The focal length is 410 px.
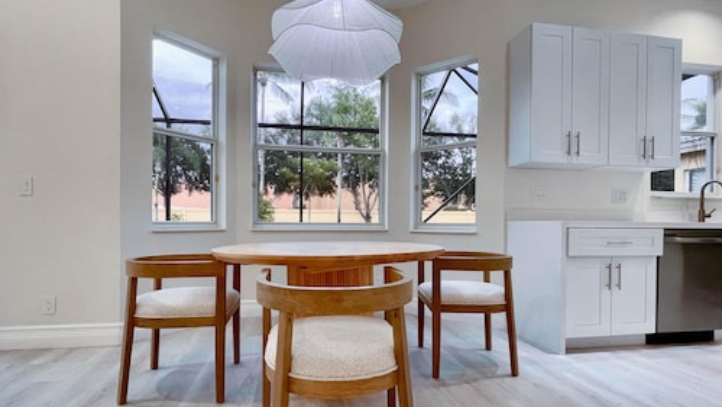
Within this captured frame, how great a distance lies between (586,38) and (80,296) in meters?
3.95

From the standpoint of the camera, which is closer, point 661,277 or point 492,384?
point 492,384

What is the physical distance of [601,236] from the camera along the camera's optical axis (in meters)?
2.63

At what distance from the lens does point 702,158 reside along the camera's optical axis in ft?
12.0

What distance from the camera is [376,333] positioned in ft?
4.48

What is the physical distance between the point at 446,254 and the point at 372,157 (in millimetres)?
1559

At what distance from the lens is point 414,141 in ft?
12.3

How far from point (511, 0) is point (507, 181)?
1413 millimetres

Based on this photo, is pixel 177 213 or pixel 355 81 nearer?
pixel 355 81

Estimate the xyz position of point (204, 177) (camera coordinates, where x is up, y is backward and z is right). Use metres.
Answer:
(0.21, -3.43, -1.31)

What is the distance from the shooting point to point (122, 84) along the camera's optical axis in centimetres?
275

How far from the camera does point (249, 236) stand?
11.7ft

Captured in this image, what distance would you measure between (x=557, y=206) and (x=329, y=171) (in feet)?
6.43

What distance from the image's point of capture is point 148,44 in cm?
293

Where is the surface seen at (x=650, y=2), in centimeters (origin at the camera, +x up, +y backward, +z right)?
(168, -351, 242)

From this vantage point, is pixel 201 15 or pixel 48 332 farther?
pixel 201 15

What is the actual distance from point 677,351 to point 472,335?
132 cm

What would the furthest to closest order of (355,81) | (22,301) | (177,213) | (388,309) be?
1. (177,213)
2. (22,301)
3. (355,81)
4. (388,309)

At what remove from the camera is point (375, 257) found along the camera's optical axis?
1628 mm

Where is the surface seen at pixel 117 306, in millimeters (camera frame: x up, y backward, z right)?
(-689, -2692, -1622)

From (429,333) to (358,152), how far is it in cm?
172

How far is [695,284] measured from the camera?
9.12 ft

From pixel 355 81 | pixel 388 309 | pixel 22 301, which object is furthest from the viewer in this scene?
pixel 22 301
